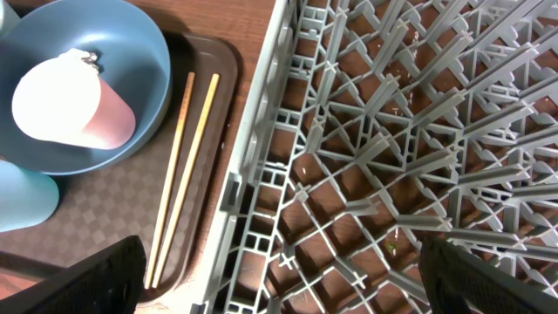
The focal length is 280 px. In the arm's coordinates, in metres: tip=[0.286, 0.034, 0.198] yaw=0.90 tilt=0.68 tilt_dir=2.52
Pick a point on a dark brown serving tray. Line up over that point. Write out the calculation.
Dark brown serving tray: at (111, 195)
Spot straight below the gripper: (285, 238)
Error right in the picture ~ -0.192 m
Error up in the picture ~ 0.043 m
Picture right, in the arm's axes = (cos(yaw), sin(yaw)) = (cos(0.90), sin(0.90)) = (0.622, 0.783)
Picture up, in the arm's axes = (-sin(yaw), cos(yaw)) = (-0.783, 0.622)
Move = error right * picture right + error up * picture up = -0.192 * (0.622, 0.783) + 0.043 * (-0.783, 0.622) = (-0.153, -0.124) m
New position = tip + move = (0.286, 0.034) + (-0.153, -0.124) = (0.133, -0.090) m
Length of the move = sqrt((-0.153)**2 + (-0.124)**2) = 0.197 m
Already lined up (within 0.02 m)? 0.197 >= 0.02, so no
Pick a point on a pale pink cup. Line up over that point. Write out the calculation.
Pale pink cup: at (71, 112)
Spot straight below the gripper: (285, 238)
Error right in the picture ~ -0.180 m
Error up in the picture ~ 0.104 m
Picture right, in the arm's axes = (cos(yaw), sin(yaw)) = (cos(0.90), sin(0.90)) = (0.622, 0.783)
Picture up, in the arm's axes = (-sin(yaw), cos(yaw)) = (-0.783, 0.622)
Move = error right * picture right + error up * picture up = -0.180 * (0.622, 0.783) + 0.104 * (-0.783, 0.622) = (-0.193, -0.076) m
New position = tip + move = (0.286, 0.034) + (-0.193, -0.076) = (0.093, -0.042) m
Length of the move = sqrt((-0.193)**2 + (-0.076)**2) = 0.207 m
Already lined up (within 0.02 m)? 0.207 >= 0.02, so no
